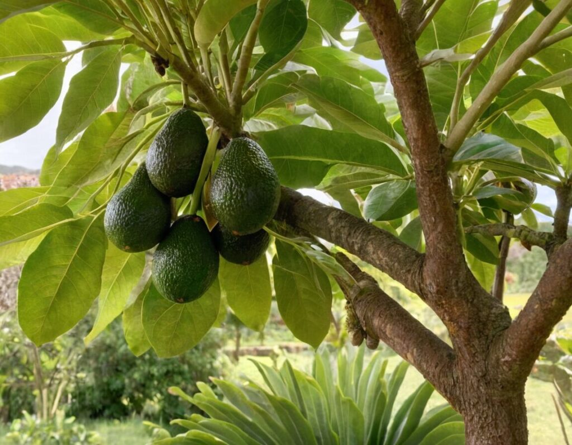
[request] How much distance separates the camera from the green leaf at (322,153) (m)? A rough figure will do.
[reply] I'd say 1.08 metres.
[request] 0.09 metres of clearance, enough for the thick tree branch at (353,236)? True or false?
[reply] True
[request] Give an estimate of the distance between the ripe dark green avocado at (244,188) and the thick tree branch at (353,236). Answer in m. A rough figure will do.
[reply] Somewhere around 0.16 metres.
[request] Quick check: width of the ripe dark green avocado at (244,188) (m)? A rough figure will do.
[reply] That'd be about 0.08 metres.
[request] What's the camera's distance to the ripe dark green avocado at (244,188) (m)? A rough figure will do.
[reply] Maybe 0.97 metres.
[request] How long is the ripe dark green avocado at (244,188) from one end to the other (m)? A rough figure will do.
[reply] Probably 0.12 metres.
